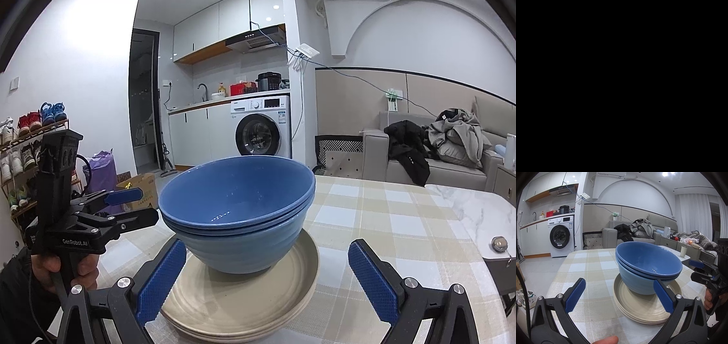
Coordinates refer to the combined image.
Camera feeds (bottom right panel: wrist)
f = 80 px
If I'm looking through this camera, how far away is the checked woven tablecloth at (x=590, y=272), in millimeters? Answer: Its depth is about 393mm.
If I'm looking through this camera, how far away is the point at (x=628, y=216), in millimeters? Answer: Its depth is about 2475mm.
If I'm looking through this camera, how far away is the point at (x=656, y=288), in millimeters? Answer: Its depth is about 104mm.
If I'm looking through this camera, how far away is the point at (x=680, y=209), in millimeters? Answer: Its depth is about 2814mm.
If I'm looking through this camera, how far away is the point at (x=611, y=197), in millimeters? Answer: Its depth is about 2148mm.
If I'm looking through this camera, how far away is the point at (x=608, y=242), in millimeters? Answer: Its depth is about 1986mm.
